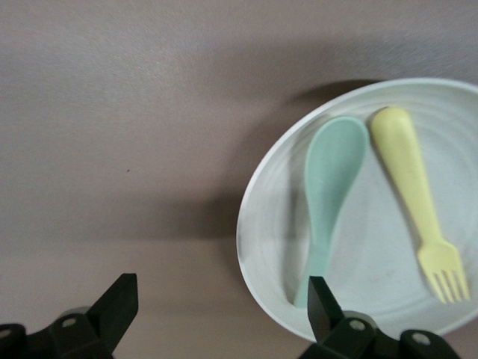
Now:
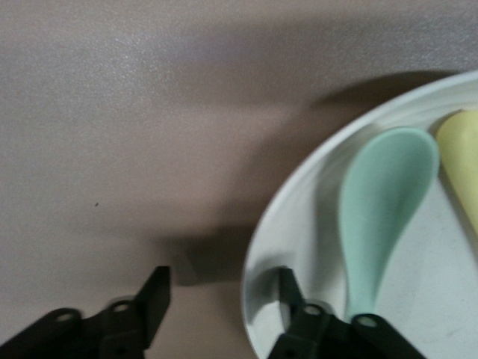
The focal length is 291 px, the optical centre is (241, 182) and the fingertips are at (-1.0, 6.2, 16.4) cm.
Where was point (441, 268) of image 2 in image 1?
[380, 222]
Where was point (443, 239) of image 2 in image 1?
[380, 200]
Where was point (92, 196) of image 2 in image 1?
[125, 164]
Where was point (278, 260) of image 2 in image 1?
[262, 215]
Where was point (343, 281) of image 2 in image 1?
[308, 232]
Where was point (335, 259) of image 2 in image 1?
[304, 214]
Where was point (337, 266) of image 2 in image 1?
[305, 220]
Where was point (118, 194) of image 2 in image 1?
[144, 164]
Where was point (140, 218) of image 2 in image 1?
[159, 184]
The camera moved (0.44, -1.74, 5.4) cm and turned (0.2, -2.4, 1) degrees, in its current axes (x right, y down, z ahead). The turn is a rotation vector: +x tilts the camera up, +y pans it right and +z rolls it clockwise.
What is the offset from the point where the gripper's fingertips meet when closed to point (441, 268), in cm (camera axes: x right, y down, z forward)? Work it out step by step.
In image 1: (380, 222)
Lens distortion: small
With the camera's turn undone = (380, 222) rotated by (-0.2, 2.4, -1) degrees = (396, 221)
Parallax in y = 221 - 268 = -47 px
Pixels from centre = 221 - 182 = 39 px
Depth = (focal length · move down - pixels from centre · move ahead) / parallax = (291 · (-1.74) - 39 · 5.4) / (-47) = (-506.34 - 210.6) / (-47) = -716.94 / (-47) = 15.3 cm
Right of the camera ≈ 10.7 cm
Down from the camera ≈ 4.6 cm
From the fingertips = (right, down, depth) - fingertips = (10.7, 4.6, 15.3) - (-1.0, 6.2, 16.4) = (11.7, -1.6, -1.1) cm
Would closing now pinch that exact spot? no
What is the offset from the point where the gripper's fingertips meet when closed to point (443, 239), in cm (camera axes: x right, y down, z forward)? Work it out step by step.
In image 1: (380, 200)
Lens distortion: small
With the camera's turn undone = (380, 200) rotated by (-0.2, 2.4, -1) degrees = (396, 199)
Parallax in x = 396 - 443 = -47 px
Pixels from centre = 396 - 241 = 155 px
Depth = (focal length · move right - pixels from centre · move ahead) / parallax = (291 · 0.44 - 155 · 5.4) / (-47) = (128.04 - 837) / (-47) = -708.96 / (-47) = 15.1 cm
Right of the camera = (x - centre x) · depth / focal length = (443 - 241) · 15.1 / 291 = 10.5 cm
Down from the camera = (y - centre y) · depth / focal length = (239 - 182) · 15.1 / 291 = 3.0 cm
From the fingertips = (right, down, depth) - fingertips = (10.5, 3.0, 15.1) - (-1.0, 6.2, 16.4) = (11.5, -3.2, -1.3) cm
Would closing now pinch that exact spot? no
